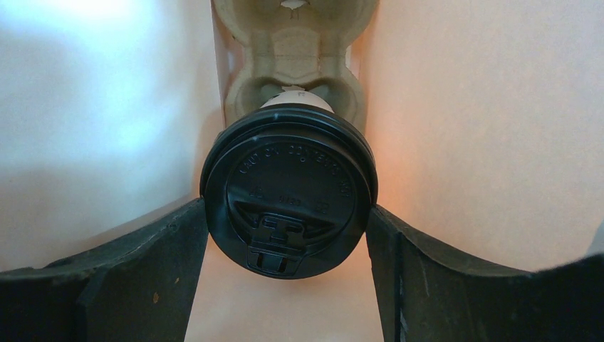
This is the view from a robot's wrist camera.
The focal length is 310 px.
Of the surface at (268, 168) and the surface at (132, 245), the shallower in depth is the surface at (132, 245).
In camera coordinates, the surface at (344, 124) has a depth of 4.9 inches.
Of the surface at (218, 219) and the surface at (65, 263), the one with the larger depth is the surface at (218, 219).
The surface at (102, 256) appears at a camera distance of 3.1 inches.
Measured in 3D, the distance from the surface at (344, 124) to the surface at (132, 245) is 3.4 inches.
The distance from the camera to the surface at (226, 53) is 9.6 inches.
